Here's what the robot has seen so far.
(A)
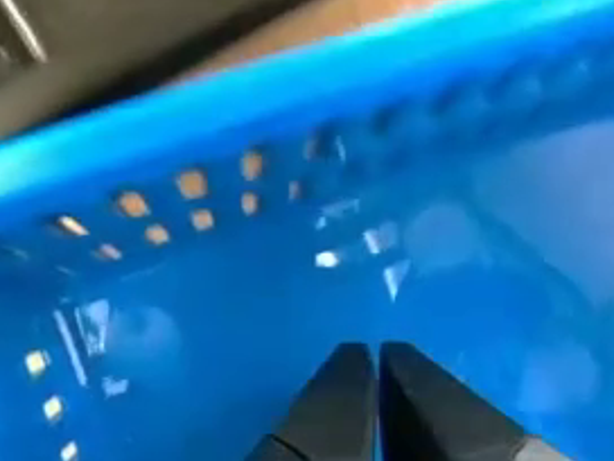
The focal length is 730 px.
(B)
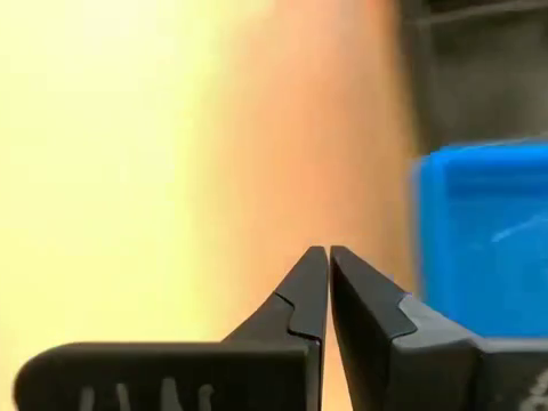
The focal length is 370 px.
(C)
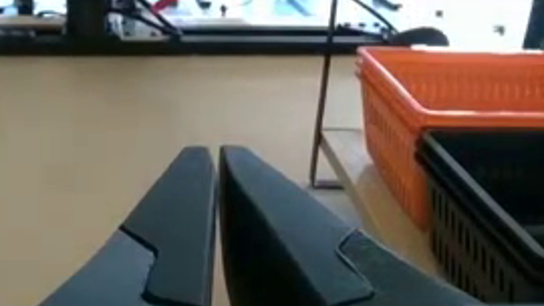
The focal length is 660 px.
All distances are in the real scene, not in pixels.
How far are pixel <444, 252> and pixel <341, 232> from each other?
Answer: approximately 296 mm
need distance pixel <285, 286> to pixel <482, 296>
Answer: approximately 269 mm
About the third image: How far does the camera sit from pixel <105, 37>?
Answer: approximately 733 mm
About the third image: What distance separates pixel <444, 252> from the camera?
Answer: approximately 359 mm
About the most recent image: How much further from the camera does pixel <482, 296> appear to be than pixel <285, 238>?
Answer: approximately 246 mm
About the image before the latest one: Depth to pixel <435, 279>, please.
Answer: approximately 167 mm
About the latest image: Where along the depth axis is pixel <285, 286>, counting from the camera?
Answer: approximately 72 mm
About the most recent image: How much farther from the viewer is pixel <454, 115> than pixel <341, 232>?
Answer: approximately 295 mm
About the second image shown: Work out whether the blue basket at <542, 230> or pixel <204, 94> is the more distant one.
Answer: pixel <204, 94>
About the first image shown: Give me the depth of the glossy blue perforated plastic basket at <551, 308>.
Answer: approximately 184 mm
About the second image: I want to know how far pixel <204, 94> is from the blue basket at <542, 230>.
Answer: approximately 256 mm
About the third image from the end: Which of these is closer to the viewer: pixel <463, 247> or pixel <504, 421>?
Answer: pixel <504, 421>
